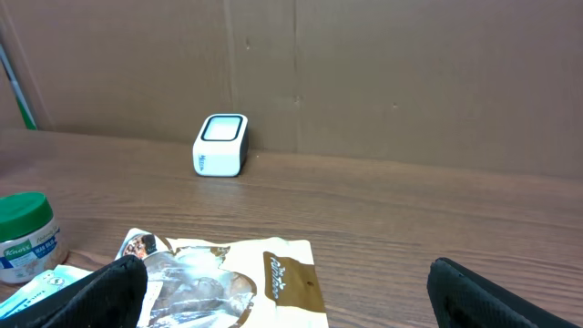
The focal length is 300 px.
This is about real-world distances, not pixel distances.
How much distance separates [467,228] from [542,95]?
11.13 inches

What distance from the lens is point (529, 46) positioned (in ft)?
1.535

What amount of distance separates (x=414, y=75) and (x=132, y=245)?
1.697ft

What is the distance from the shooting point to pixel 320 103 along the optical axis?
23.66 inches

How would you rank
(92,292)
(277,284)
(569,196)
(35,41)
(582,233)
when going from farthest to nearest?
(35,41) > (569,196) > (582,233) > (277,284) > (92,292)

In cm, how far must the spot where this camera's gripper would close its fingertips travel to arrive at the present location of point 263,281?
22.1

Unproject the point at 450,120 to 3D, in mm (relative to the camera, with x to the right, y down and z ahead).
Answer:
(300, -78, 545)

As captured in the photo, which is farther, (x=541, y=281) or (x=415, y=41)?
(x=415, y=41)

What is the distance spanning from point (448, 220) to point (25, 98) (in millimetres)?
1112

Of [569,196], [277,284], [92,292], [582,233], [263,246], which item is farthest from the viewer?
[569,196]

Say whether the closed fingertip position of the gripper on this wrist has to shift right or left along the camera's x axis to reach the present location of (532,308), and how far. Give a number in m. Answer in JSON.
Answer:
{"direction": "right", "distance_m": 0.052}

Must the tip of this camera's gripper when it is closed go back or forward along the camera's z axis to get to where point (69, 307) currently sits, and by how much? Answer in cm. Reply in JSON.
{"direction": "back", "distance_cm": 3.1}

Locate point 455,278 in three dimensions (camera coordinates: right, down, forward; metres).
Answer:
(0.045, 0.031, 0.080)

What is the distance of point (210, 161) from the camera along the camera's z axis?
21.48 inches

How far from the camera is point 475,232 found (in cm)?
39.6

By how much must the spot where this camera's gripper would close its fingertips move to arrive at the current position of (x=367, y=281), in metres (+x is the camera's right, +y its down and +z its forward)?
(0.087, 0.096, 0.229)

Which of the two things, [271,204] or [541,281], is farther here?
[271,204]

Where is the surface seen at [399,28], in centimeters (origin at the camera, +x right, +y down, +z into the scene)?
(19.2, -23.3, 50.9)

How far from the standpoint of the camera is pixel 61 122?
33.28 inches

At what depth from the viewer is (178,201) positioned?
48.4 cm

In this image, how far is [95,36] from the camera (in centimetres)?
69.6

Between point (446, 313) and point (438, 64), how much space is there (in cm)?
52.8

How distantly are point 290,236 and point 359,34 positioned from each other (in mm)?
378

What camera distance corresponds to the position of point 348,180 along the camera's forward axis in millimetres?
537

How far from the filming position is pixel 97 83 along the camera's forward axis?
75.0 cm

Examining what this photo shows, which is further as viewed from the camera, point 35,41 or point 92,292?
point 35,41

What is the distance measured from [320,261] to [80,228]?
0.346m
